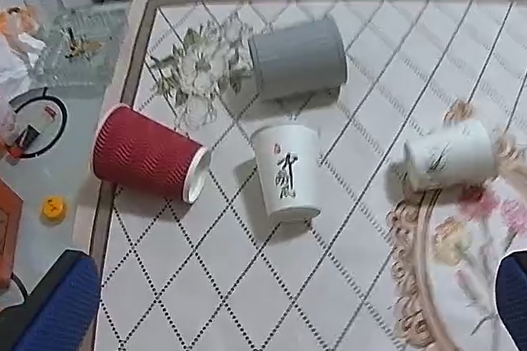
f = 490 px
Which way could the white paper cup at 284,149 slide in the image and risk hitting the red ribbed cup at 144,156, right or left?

left

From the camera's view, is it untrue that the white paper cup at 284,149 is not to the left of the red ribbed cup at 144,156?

no

